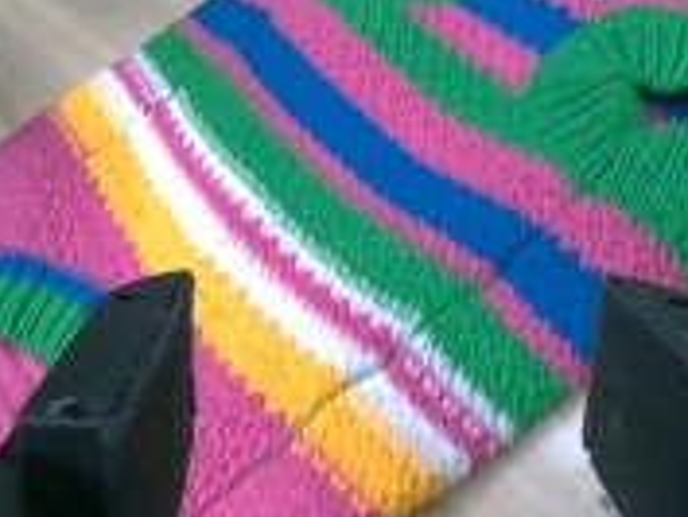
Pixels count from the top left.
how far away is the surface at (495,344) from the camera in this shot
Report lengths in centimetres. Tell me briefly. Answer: The surface at (495,344) appears at a camera distance of 17.0 cm.
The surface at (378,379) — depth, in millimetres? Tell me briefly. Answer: The surface at (378,379) lies at roughly 172 mm from the camera.
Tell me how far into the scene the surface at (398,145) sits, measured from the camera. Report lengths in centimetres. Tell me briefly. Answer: From the viewpoint of this photo, the surface at (398,145) is 20.4 cm away.
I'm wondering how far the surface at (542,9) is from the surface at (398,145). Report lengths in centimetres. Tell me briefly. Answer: distance from the surface at (398,145) to the surface at (542,9) is roughly 5.3 cm
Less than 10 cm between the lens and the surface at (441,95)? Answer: no
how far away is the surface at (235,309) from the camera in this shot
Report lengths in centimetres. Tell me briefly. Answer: From the lens, the surface at (235,309) is about 18.9 cm away.
